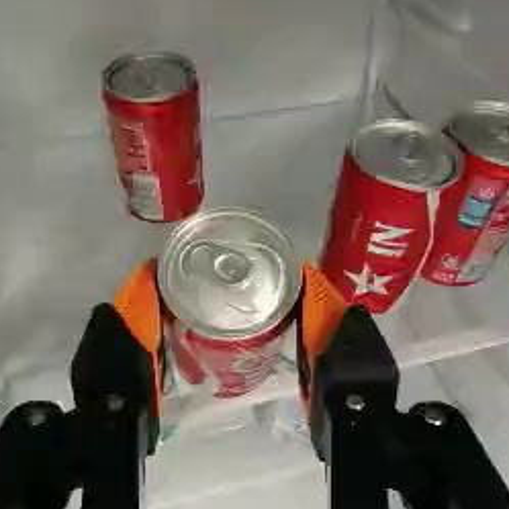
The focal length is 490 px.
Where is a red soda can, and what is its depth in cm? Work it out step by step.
Pixel: (397, 168)
Endpoints: (336, 192), (432, 232)
Span in pixels = sqrt((432 - 336)^2 + (232 - 192)^2) = 104 px
Physical span ≈ 5.0 cm
Distance from the camera = focal length * physical span / span in pixels = 490 * 5.0 / 104 = 23.6 cm
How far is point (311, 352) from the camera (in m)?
0.150
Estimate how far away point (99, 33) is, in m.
0.381
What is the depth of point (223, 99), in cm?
44.5
